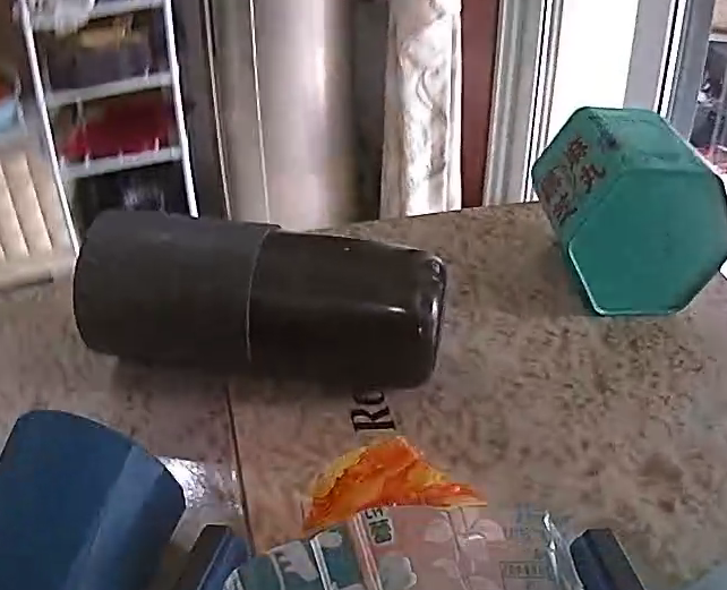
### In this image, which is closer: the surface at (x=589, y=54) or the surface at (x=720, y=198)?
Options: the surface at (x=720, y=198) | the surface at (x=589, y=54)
the surface at (x=720, y=198)

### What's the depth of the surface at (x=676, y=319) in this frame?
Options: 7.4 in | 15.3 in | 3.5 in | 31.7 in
15.3 in

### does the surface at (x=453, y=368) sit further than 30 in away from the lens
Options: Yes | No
No

